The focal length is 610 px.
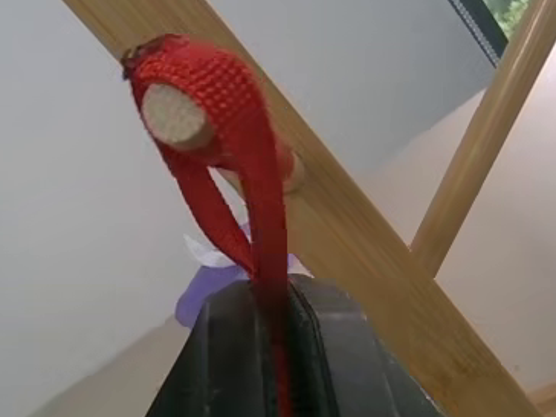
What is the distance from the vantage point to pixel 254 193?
8.3cm

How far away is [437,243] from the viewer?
15.9 centimetres

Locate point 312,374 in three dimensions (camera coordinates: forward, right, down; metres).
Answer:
(0.072, 0.004, 0.020)

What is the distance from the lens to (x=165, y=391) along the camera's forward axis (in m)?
0.069

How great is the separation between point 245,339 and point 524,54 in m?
0.128

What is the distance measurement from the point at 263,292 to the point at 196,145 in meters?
0.027

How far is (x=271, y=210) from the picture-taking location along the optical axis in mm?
86

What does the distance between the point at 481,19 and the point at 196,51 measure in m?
0.673

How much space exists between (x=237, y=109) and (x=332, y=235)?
0.074 m

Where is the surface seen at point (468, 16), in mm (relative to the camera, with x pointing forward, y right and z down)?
(682, 201, -204)

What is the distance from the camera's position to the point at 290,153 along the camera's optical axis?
0.134m

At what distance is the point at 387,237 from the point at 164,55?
0.087 m

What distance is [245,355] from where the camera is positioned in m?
0.072

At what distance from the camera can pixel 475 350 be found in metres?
0.156

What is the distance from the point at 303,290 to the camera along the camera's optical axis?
0.286ft

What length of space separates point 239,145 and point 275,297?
0.025 metres

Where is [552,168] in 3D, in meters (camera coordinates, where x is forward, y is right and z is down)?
(0.394, 0.169, -0.024)

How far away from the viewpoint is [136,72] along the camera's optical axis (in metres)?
0.075
